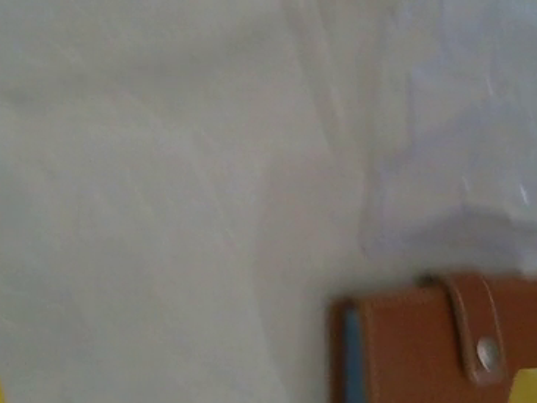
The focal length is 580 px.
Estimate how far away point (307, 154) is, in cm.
21.4
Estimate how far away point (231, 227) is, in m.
0.200
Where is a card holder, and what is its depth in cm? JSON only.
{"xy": [427, 356], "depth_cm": 20.9}
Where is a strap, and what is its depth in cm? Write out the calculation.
Pixel: (470, 290)
Opposite edges: (456, 276), (498, 381)
Span in pixels = √((498 - 456)² + (381 - 276)²) = 113 px
Real span ≈ 4.4 cm
Distance from the camera = focal length · real span / span in pixels = 580 · 4.4 / 113 = 22.6 cm
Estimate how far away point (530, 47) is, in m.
0.267
